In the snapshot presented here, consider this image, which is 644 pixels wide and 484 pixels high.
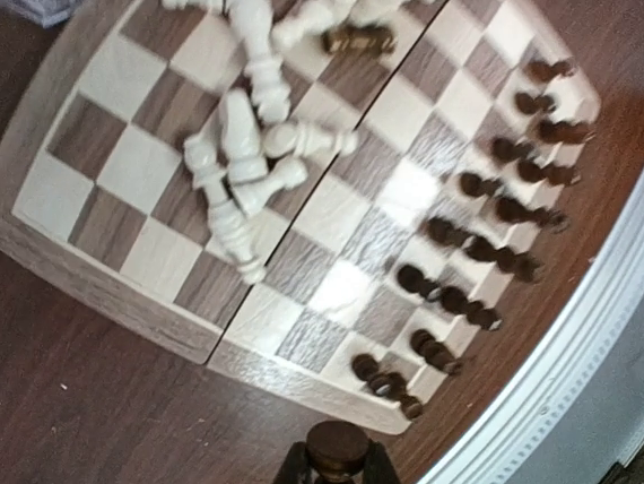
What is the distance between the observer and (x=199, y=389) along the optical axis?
21.0cm

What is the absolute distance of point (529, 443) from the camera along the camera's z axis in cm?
32.4

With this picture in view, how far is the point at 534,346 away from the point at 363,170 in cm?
23.4

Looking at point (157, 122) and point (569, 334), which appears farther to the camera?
point (569, 334)

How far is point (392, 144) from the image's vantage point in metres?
0.183

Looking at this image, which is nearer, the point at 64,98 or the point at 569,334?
the point at 64,98

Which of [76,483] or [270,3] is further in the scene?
[76,483]

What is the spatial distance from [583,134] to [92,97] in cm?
25.4

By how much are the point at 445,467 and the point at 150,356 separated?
0.891ft

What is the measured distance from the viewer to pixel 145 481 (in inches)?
8.38

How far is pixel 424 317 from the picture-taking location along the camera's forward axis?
21.3 cm

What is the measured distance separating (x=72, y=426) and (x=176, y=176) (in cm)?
17.9

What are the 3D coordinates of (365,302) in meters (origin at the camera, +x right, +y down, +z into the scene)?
(0.023, 0.032, 0.199)

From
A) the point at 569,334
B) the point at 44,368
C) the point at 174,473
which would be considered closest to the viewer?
the point at 44,368

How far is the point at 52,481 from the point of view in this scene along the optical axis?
192 millimetres

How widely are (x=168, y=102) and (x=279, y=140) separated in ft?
0.179

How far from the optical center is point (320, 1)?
145 millimetres

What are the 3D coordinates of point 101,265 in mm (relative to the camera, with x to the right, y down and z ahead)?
(-103, 10, 157)

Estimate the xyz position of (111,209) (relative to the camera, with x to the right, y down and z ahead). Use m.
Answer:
(-0.095, -0.015, 0.153)

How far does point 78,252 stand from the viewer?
0.500ft

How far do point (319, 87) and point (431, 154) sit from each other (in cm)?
6.8

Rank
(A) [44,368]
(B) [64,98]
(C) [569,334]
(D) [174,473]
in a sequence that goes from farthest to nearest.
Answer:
(C) [569,334]
(D) [174,473]
(A) [44,368]
(B) [64,98]

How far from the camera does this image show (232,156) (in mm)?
152
